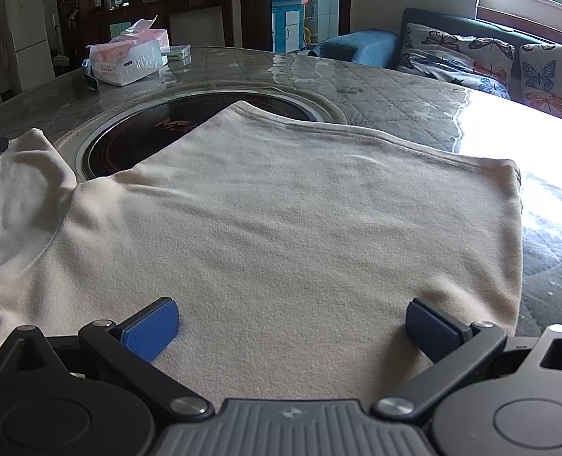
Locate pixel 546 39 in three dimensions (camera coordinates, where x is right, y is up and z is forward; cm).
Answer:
(148.4, 105.3, 133.2)

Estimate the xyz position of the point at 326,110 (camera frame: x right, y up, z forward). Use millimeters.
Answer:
(49, 127, 365)

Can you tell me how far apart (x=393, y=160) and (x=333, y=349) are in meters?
0.173

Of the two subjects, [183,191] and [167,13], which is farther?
[167,13]

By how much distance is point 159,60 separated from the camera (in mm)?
516

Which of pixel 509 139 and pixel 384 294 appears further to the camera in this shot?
pixel 509 139

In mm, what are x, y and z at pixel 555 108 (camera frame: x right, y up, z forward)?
(1348, 585, 1263)

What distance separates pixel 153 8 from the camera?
2.018 meters

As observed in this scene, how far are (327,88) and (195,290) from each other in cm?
34.9

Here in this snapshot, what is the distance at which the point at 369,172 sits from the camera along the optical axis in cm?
25.2

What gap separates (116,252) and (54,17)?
4803 mm

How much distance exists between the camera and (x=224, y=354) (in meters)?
0.142

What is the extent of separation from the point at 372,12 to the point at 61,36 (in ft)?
12.715

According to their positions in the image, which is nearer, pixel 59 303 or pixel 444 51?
pixel 59 303

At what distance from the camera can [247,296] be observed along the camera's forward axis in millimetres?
168

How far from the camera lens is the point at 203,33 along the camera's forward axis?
2.351m

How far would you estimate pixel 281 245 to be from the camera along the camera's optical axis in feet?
0.640

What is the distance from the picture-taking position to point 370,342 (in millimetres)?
144

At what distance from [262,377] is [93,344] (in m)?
0.074

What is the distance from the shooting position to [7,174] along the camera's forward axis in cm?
27.2

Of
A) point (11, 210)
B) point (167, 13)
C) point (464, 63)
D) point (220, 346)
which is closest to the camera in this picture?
point (220, 346)

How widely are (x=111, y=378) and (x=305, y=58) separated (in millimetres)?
606

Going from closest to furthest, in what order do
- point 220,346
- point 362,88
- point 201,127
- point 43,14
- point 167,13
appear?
point 220,346 < point 201,127 < point 362,88 < point 167,13 < point 43,14
